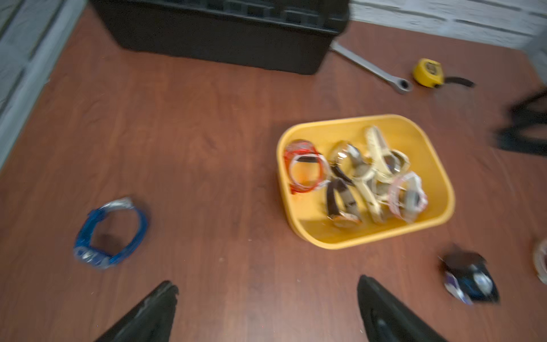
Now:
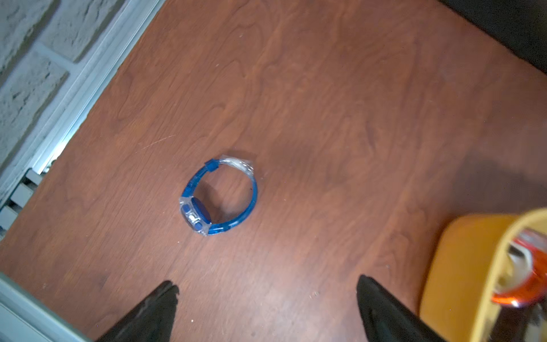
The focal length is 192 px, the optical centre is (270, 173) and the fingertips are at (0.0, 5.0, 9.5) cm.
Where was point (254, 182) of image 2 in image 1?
[138, 210]
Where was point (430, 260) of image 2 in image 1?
[279, 190]
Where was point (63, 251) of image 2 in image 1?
out of view
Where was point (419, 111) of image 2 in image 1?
[232, 116]
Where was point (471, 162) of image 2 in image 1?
[275, 127]
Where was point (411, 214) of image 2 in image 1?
[257, 172]
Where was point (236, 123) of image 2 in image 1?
[111, 181]
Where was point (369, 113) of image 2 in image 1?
[203, 131]
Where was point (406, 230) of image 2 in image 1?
[260, 183]
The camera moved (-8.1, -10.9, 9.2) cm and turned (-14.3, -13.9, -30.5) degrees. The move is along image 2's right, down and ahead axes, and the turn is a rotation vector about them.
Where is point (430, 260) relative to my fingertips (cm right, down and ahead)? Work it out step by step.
In image 1: (279, 190)
Lens distortion: small
Without the rotation = (279, 190) rotated by (14.3, 13.9, 30.5) degrees = (328, 159)
Disparity in x = 328 - 430 = -102 px
Pixels from centre = 328 - 270 = 58 px
Depth = (focal length × move right - pixels from centre × move ahead) / disparity = (192 × (-8.1) - 58 × 9.2) / (-102) = (-1555.2 - 533.6) / (-102) = -2088.8 / (-102) = 20.5 cm
Right of the camera ≈ 17.2 cm
Down from the camera ≈ 8.7 cm
Offset = (right, down, depth) - fingertips = (17.2, 8.7, 20.5) - (0.0, 5.0, 9.5) = (17.2, 3.7, 11.0) cm
If I closed now, would that point be between the fingertips? no
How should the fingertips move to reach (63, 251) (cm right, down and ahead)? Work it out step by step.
In image 1: out of view, so can't triangulate
Depth by eye ≈ 20.6 cm
Right of the camera ≈ -22.4 cm
Down from the camera ≈ 7.9 cm
Offset = (right, down, depth) - fingertips = (-22.4, 7.9, 20.6) - (0.0, 5.0, 9.5) = (-22.4, 2.9, 11.1) cm
If I closed now, would that point be between the fingertips? no
